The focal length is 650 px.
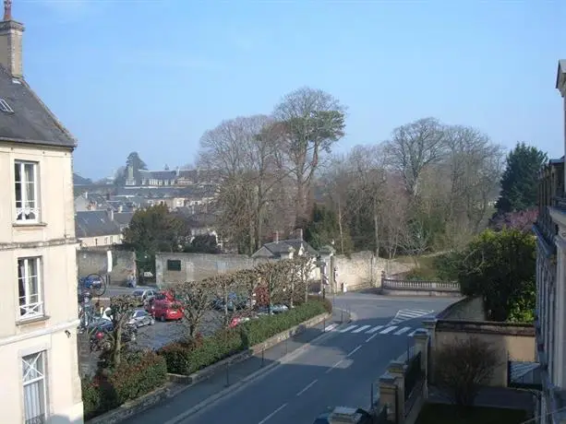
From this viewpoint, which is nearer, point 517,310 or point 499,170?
point 517,310

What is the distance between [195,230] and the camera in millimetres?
62031

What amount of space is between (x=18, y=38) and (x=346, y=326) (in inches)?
898

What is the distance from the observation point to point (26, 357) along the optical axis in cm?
1556

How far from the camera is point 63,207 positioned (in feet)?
54.6

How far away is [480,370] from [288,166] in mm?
36708

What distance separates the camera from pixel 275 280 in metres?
33.9

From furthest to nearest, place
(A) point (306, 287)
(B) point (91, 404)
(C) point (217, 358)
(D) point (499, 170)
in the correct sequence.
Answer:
(D) point (499, 170)
(A) point (306, 287)
(C) point (217, 358)
(B) point (91, 404)

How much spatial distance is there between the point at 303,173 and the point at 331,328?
24.4m

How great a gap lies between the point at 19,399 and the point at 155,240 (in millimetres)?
40491

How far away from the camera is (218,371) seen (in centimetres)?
2508

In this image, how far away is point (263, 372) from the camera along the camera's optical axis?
2548 cm

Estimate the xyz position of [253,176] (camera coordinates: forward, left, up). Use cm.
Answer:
(5175, 236, 284)

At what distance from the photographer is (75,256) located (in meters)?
17.0

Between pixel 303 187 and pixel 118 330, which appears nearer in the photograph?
pixel 118 330

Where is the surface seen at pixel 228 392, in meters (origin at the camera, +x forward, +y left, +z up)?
(22.88, 1.92, -6.37)

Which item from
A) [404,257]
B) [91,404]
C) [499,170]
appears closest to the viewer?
[91,404]

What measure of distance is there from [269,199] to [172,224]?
384 inches

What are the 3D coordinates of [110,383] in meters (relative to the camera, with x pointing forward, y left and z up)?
(19.47, 5.19, -5.18)

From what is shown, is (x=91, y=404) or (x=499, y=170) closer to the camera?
(x=91, y=404)

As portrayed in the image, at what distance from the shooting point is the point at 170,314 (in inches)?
1400

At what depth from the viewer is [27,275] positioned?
15.6 m

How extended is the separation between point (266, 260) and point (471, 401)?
26607 mm
